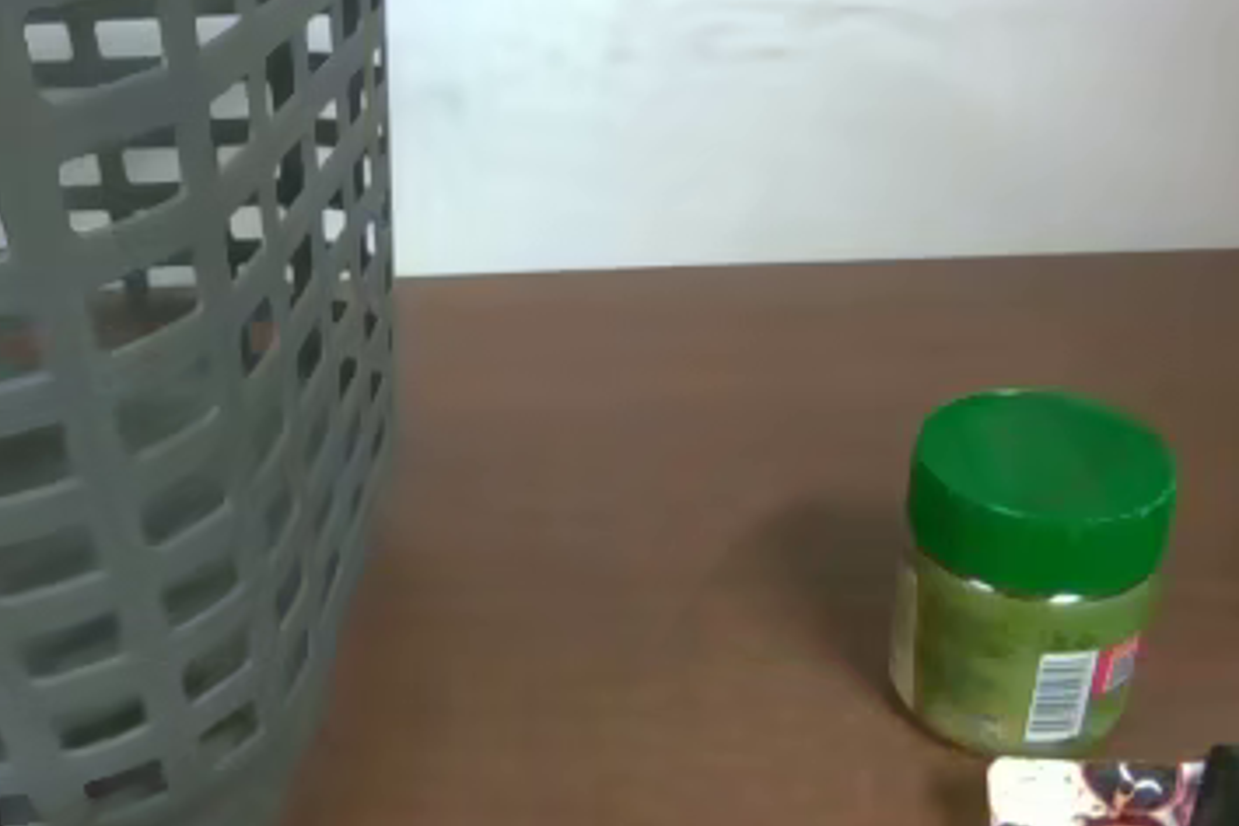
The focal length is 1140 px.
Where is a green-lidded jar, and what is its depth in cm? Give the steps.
Location: (1041, 502)
Endpoints: (908, 559), (1152, 585)
Size in pixels = √((1152 − 908)² + (585 − 559)²) = 245 px
Real size ≈ 5.9 cm
Depth = focal length × real size ÷ size in pixels = 1140 × 5.9 ÷ 245 = 27.5 cm
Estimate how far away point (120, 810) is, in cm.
25.0
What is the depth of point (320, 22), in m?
0.280
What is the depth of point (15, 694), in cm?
22.1
